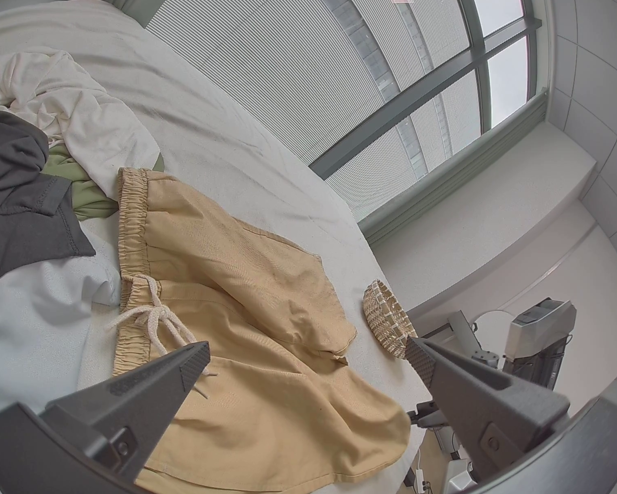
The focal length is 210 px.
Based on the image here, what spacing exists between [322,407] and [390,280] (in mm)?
1881

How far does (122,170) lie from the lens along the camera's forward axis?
17.8 cm

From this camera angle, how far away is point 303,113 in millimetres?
1134

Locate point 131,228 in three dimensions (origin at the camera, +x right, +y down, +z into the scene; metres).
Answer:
(-0.172, -0.016, 0.166)

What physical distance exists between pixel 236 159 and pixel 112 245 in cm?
39.6

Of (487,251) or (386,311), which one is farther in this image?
(487,251)

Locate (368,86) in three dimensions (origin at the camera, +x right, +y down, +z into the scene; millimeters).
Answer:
(388, -1008, 1095)

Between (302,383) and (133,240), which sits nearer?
(133,240)

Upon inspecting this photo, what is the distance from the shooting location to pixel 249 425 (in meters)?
0.177

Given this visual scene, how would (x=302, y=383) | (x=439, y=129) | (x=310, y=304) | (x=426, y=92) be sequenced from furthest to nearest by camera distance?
(x=439, y=129) → (x=426, y=92) → (x=310, y=304) → (x=302, y=383)

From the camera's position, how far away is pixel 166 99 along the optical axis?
35.8 centimetres

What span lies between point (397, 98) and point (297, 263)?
1449 mm

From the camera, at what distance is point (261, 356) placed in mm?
229

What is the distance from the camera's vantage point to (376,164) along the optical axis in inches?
58.70

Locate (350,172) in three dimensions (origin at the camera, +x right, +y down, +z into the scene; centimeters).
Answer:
(31.1, -55.1, 148.8)

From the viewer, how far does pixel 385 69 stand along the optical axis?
1.016m

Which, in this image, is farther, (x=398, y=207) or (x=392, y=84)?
(x=398, y=207)

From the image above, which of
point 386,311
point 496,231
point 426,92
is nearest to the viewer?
point 386,311

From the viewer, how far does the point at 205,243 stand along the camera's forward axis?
0.200 meters

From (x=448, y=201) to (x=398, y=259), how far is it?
0.773 meters

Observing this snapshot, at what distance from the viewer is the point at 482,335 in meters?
1.819

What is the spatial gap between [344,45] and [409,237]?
1.698 meters

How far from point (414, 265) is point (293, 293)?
182.7 cm
